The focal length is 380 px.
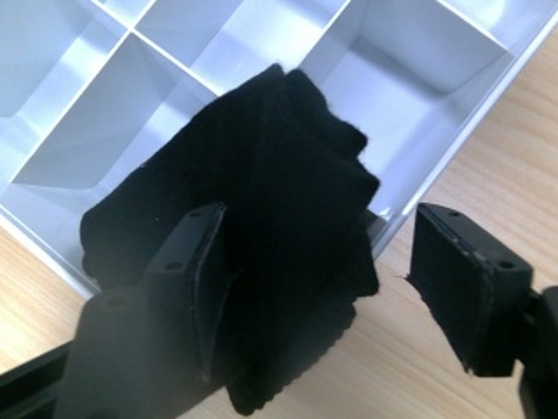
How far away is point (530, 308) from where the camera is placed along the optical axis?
0.229 ft

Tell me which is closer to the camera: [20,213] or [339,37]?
[20,213]

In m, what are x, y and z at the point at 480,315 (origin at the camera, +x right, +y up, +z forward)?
(0.038, -0.020, 0.070)

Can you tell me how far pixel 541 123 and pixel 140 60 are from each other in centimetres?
19.7

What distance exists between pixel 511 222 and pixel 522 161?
0.032 metres

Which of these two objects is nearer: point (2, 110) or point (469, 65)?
point (469, 65)

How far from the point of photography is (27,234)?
124 mm

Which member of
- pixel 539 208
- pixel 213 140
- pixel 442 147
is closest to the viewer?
pixel 213 140

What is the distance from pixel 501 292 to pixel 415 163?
99 millimetres

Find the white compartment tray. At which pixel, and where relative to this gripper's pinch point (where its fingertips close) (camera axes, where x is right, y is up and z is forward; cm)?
(58,79), offset (-13.1, 7.9, 9.4)

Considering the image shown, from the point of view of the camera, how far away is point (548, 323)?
61 millimetres

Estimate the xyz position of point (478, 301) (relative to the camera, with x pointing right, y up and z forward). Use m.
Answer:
(0.038, -0.017, 0.070)

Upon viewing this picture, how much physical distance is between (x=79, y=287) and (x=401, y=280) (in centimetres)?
14.6

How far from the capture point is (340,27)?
15.7cm

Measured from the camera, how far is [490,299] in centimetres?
6.8

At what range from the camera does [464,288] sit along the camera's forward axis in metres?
0.075

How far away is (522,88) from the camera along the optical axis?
7.54 inches

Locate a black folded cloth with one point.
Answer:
(267, 199)

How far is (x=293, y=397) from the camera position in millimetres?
190
